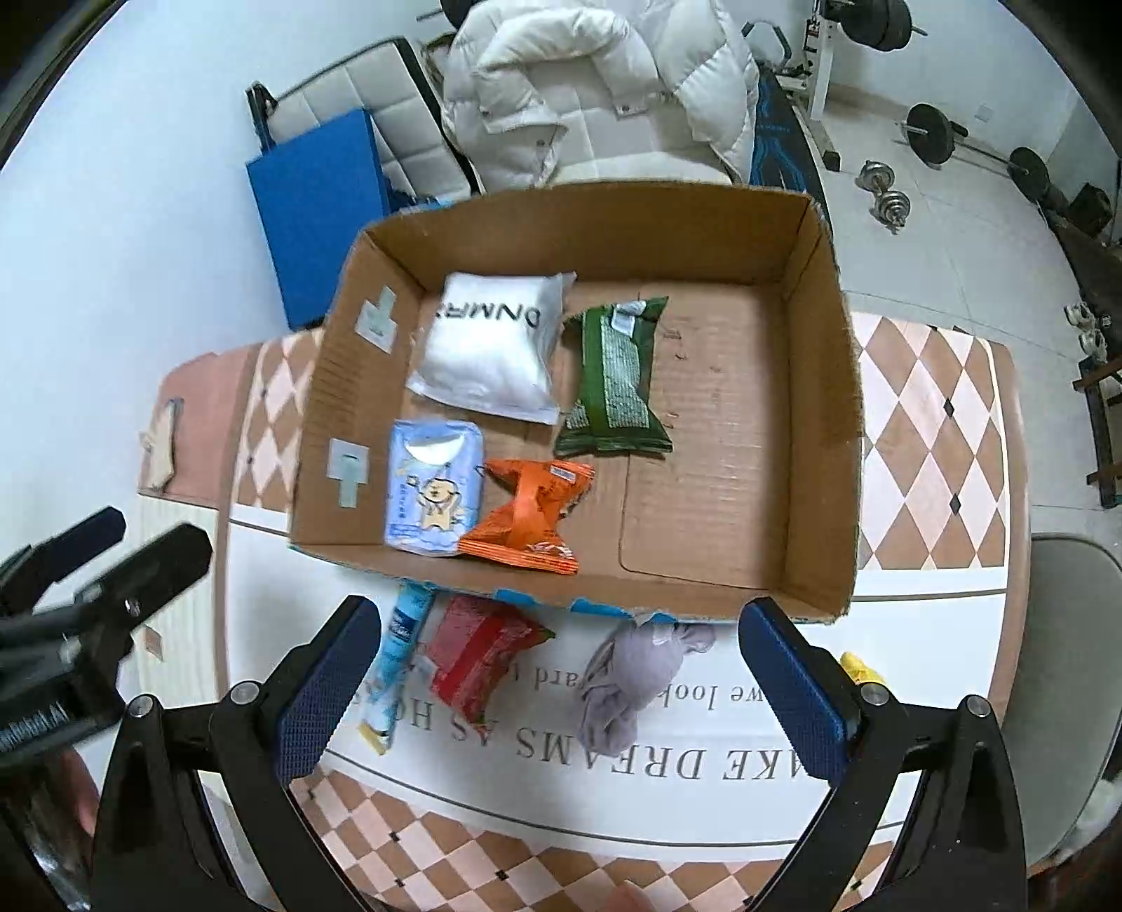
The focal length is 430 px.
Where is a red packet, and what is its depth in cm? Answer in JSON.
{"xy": [477, 653], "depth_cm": 27.8}
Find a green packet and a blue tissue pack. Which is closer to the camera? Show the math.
Green packet: pixel (618, 379), depth: about 26.6 cm
Blue tissue pack: pixel (435, 485), depth: about 30.0 cm
Compare the depths: 26.6 < 30.0
Closer to the camera: green packet
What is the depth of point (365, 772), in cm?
31.6
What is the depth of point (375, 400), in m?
0.32
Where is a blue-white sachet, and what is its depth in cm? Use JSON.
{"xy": [393, 667], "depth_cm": 30.7}
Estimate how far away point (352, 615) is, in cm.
9.1
